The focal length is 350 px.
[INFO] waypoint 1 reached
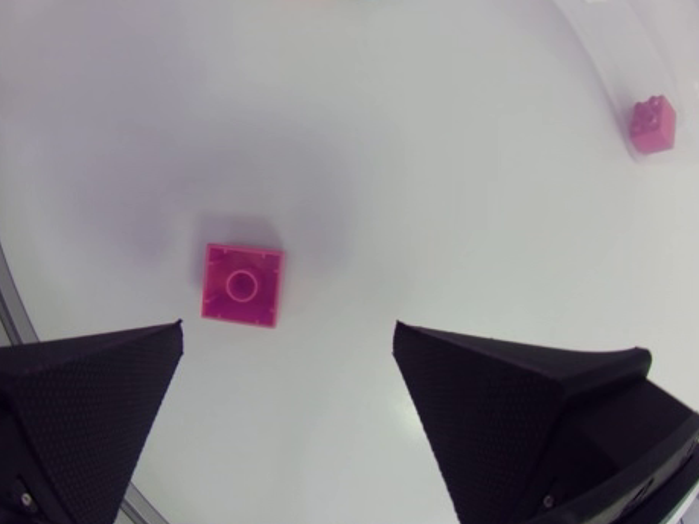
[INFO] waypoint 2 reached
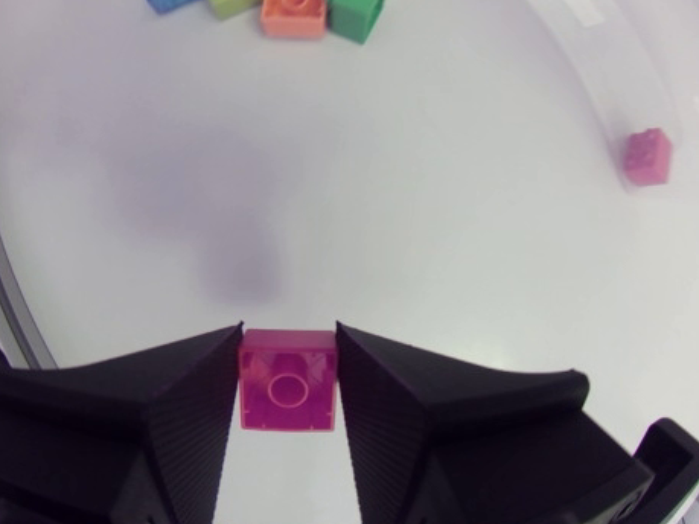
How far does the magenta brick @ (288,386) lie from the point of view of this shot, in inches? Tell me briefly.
It's about 3.8 in away.
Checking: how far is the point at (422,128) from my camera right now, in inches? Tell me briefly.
6.6 in or so.
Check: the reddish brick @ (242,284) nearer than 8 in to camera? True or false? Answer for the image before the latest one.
True.
